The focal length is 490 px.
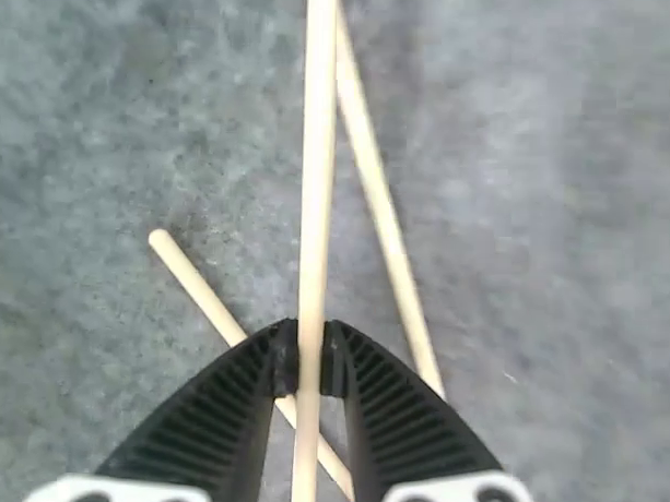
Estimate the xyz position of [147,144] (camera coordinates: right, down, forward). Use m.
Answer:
(-0.048, -0.027, 0.129)

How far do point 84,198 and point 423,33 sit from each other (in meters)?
0.10

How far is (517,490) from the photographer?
74mm

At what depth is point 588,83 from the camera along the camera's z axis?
124 millimetres

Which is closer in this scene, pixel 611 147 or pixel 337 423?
pixel 611 147

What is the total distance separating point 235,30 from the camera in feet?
0.39

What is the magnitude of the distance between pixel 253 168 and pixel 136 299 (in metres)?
0.05

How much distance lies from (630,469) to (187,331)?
0.15 metres

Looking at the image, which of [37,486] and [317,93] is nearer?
[317,93]

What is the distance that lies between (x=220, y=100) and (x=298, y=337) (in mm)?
63

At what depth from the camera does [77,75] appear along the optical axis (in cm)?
12.3

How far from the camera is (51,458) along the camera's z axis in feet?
0.54

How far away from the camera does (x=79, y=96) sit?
0.12m

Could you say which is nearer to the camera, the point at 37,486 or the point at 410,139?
the point at 410,139

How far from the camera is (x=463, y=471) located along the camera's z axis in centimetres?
8.2

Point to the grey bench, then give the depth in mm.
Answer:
(556, 155), 130 mm

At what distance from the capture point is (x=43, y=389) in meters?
0.15

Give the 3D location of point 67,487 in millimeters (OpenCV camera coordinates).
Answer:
(-39, 35, 73)
